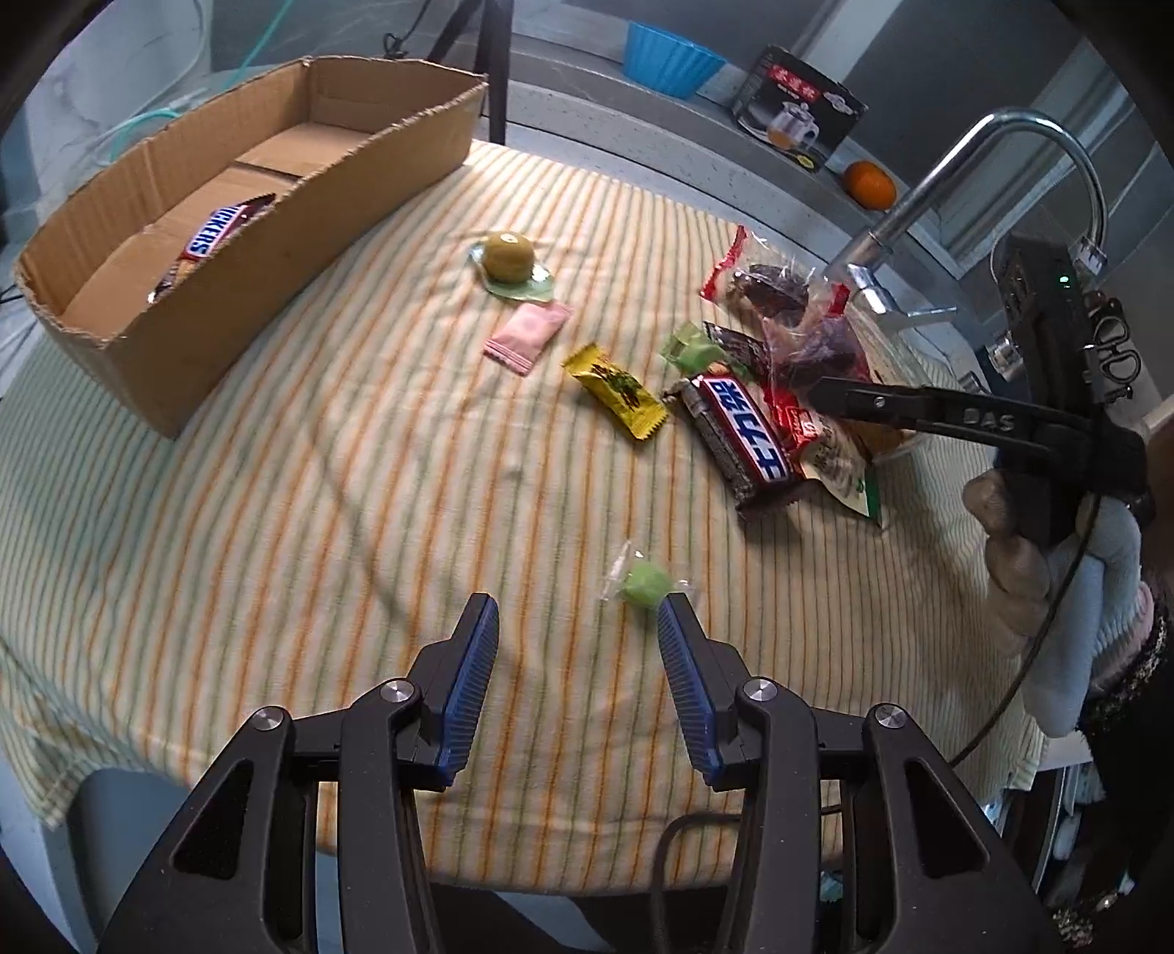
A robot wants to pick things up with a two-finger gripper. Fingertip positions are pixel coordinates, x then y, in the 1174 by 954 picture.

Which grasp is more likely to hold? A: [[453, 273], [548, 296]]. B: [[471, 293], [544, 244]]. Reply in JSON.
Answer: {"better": "B", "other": "slips"}

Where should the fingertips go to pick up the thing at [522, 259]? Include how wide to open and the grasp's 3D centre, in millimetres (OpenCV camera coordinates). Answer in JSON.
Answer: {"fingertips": [[460, 254], [552, 274]], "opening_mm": 47, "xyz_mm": [-36, -112, 203]}

